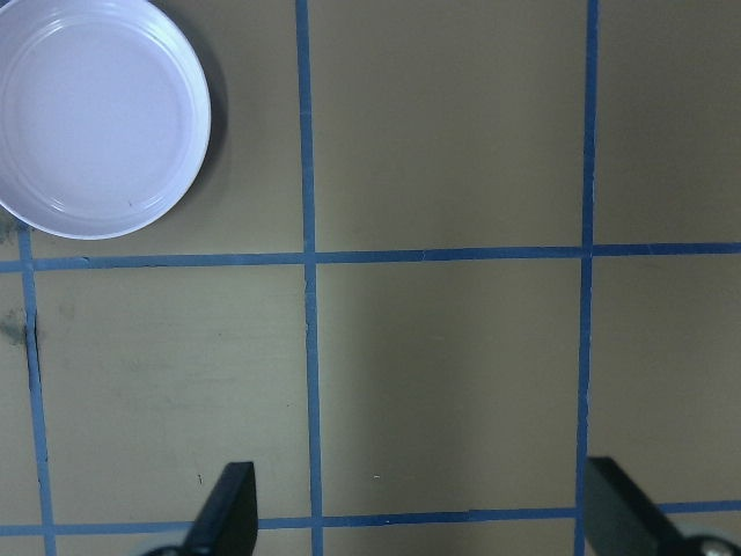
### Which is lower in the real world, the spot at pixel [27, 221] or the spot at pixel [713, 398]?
The spot at pixel [713, 398].

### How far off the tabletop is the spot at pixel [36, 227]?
25 millimetres.

